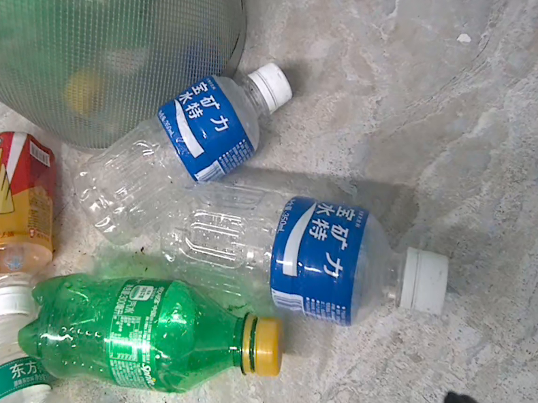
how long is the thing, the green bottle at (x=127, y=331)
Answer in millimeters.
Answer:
148 millimeters
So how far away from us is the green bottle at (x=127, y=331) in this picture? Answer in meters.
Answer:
0.261 meters
